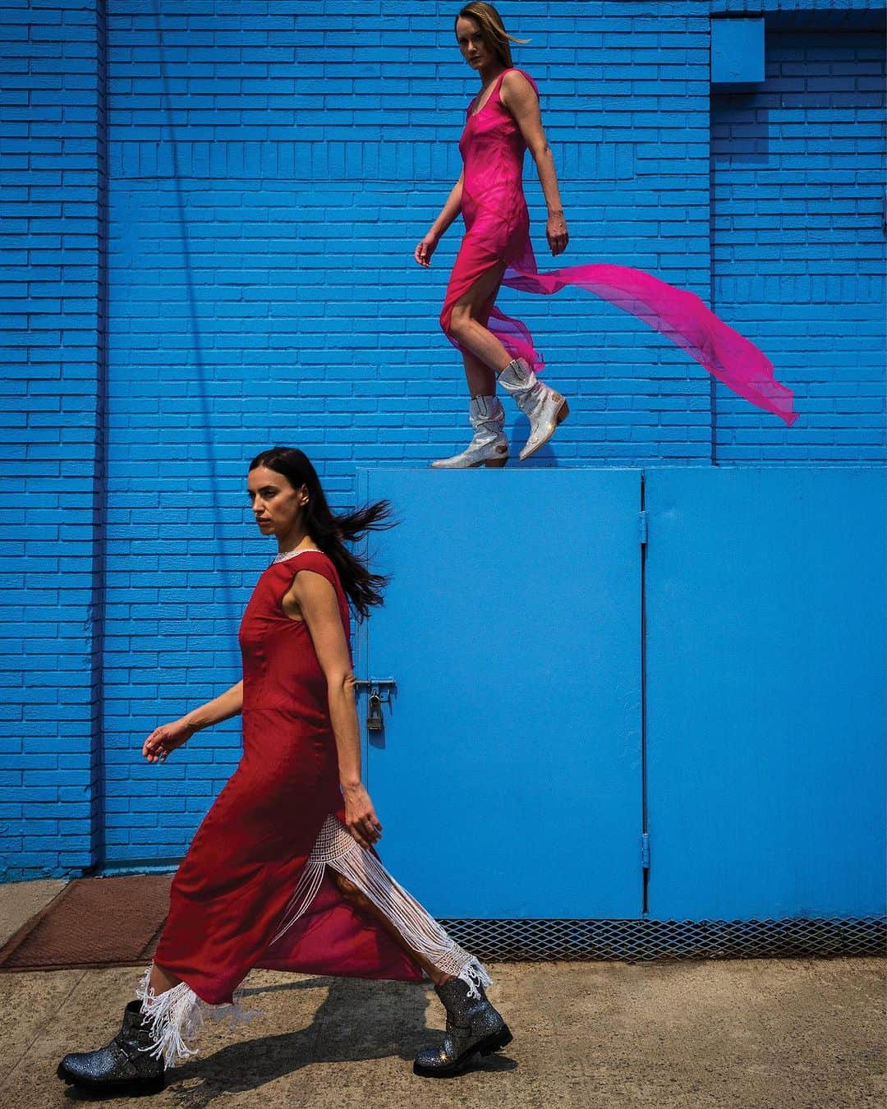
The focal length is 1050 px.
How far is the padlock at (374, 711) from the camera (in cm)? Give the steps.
Endpoints: (372, 693), (376, 733)
Actual size ≈ 16.0 cm
Apparent size = √((376 − 372)² + (733 − 693)²) = 40 px
Depth = focal length × actual size ÷ apparent size = 1050 × 16.0 ÷ 40 = 420.0 cm
